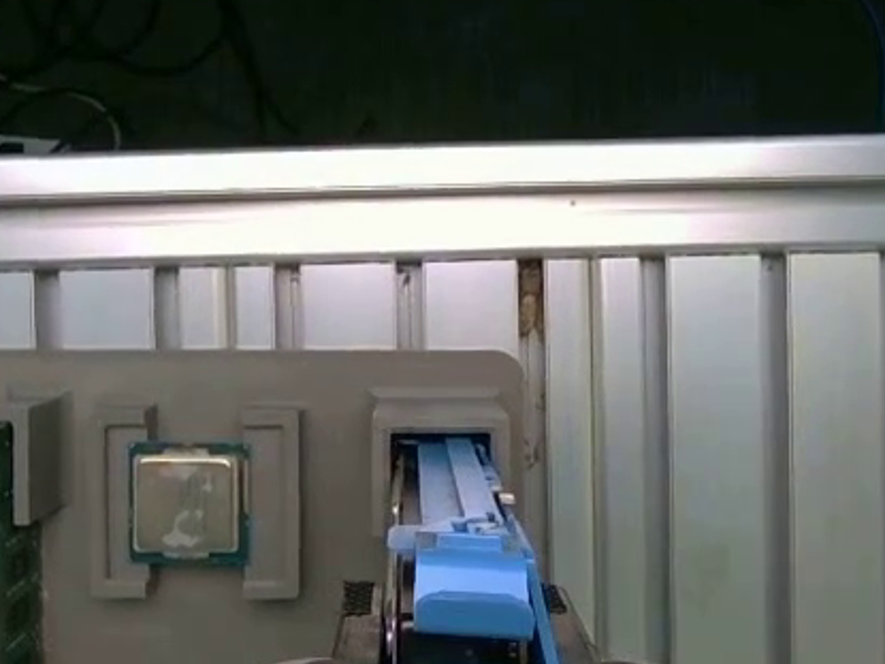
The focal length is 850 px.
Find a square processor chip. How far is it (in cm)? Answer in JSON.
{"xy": [188, 507], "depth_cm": 25.5}
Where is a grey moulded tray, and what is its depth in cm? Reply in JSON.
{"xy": [306, 383], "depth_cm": 26.6}
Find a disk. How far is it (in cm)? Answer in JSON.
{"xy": [478, 626], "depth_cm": 12.3}
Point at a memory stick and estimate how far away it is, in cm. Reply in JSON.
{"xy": [11, 618], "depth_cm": 24.7}
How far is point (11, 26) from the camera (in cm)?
109.4
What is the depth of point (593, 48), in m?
1.093
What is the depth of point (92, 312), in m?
0.274
